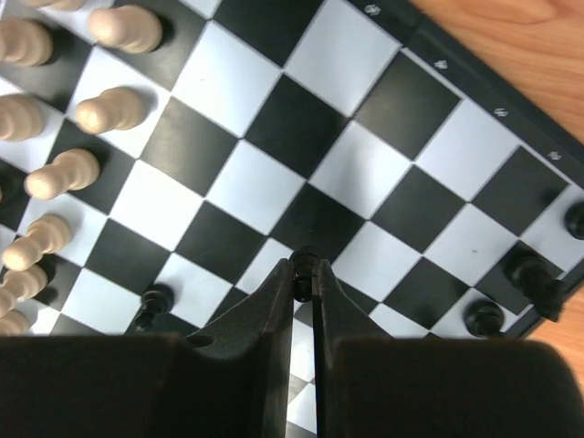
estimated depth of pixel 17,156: 0.171 m
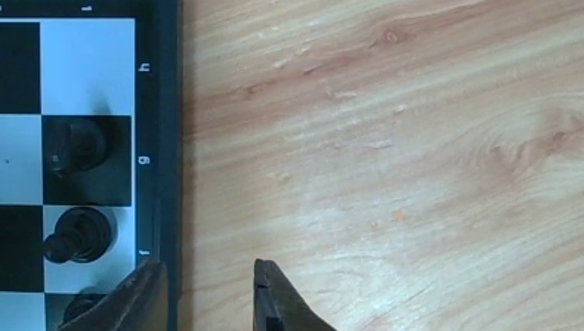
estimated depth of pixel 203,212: 0.235 m
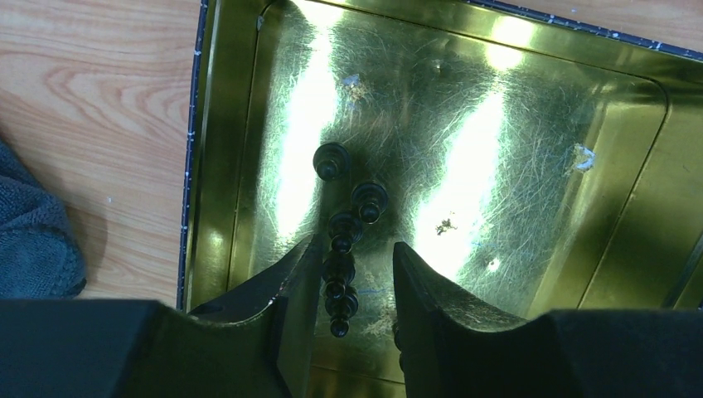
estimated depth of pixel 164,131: 0.156 m
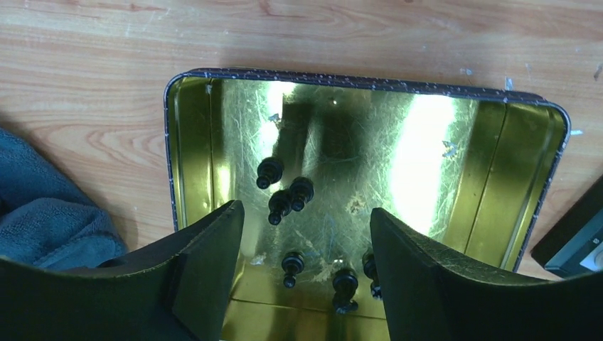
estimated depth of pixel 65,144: 0.207 m
